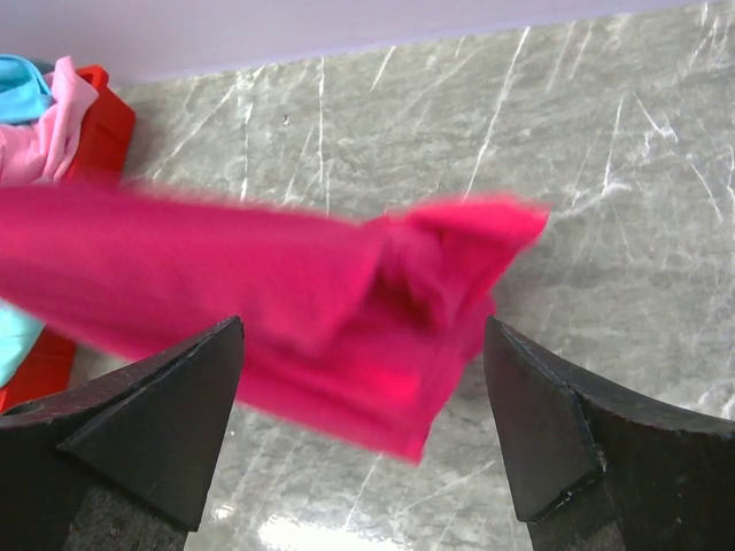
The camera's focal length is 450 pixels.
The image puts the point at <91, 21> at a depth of 557 millimetres.
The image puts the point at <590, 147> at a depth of 418 millimetres.
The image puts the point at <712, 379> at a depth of 333 millimetres.
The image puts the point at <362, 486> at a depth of 385 millimetres.
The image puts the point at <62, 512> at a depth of 67 millimetres.
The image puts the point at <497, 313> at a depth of 396 millimetres.
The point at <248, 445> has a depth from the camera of 428 millimetres.
